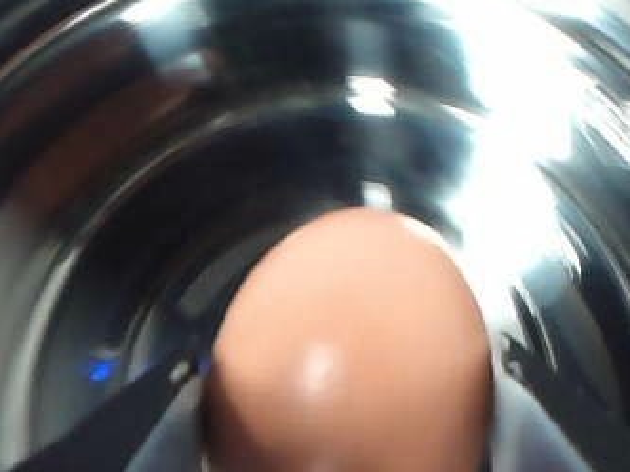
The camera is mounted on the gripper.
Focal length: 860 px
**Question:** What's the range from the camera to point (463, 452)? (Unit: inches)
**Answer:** It's about 4.6 in away.

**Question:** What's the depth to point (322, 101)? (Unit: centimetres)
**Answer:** The depth is 25.9 cm.

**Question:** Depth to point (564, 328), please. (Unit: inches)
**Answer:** It's about 9.6 in away.

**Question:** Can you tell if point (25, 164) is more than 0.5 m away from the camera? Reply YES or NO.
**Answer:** NO.

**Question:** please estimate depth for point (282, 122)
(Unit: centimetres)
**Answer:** Roughly 26.7 cm.

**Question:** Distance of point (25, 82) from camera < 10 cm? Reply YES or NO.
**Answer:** NO.

